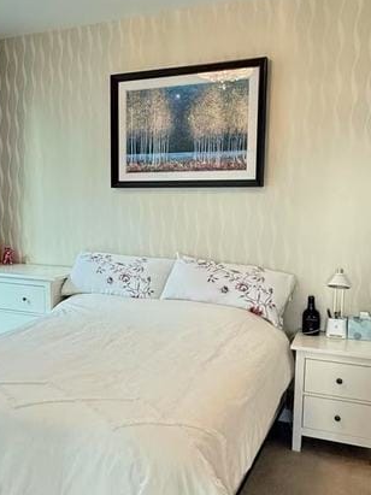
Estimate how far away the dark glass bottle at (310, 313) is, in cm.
307.2
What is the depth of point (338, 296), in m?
3.000
